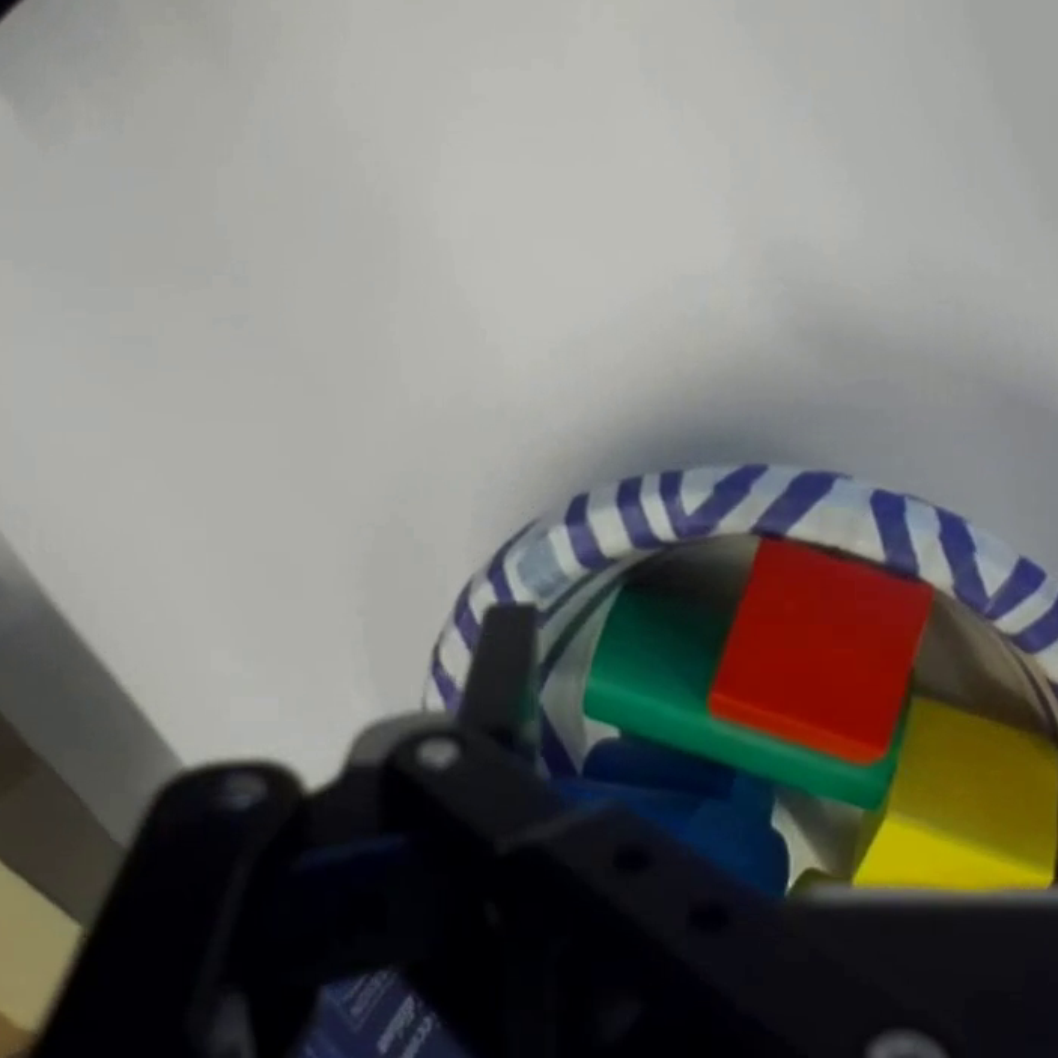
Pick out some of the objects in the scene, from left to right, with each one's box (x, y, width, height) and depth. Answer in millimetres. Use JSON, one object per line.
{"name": "blue block", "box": [582, 736, 192, 86], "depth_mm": 228}
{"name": "green block", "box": [584, 588, 319, 222], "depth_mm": 215}
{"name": "red block", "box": [707, 540, 228, 225], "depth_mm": 192}

